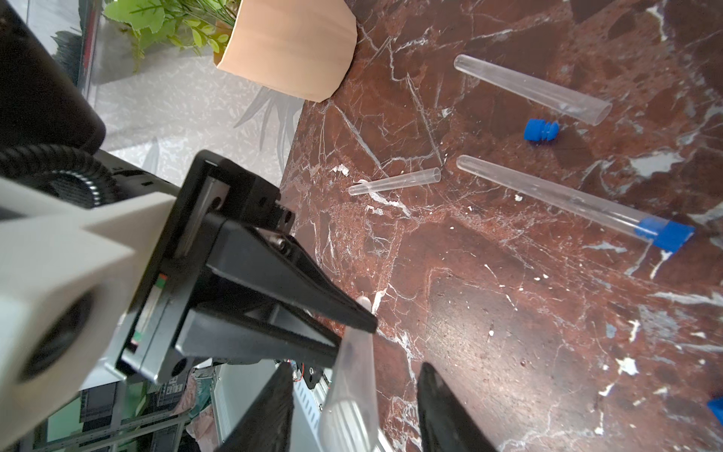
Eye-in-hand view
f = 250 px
fingertip-to-blue stopper at (540, 130) lateral offset (millimetres; positive means left) = -150
fingertips → the bare tube at (571, 102) (millimetres) = 238
